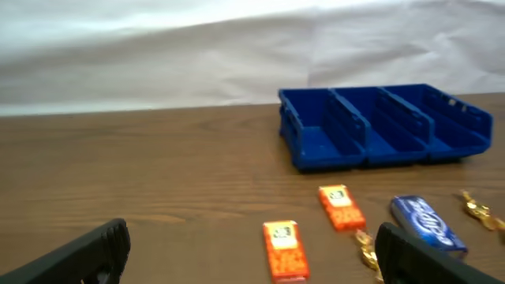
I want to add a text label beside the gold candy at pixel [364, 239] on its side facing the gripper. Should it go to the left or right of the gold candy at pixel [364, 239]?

left

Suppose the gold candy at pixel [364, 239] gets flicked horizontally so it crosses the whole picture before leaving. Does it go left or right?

left

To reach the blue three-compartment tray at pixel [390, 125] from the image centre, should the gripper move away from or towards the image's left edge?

away from

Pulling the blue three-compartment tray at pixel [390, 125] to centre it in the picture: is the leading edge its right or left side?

left

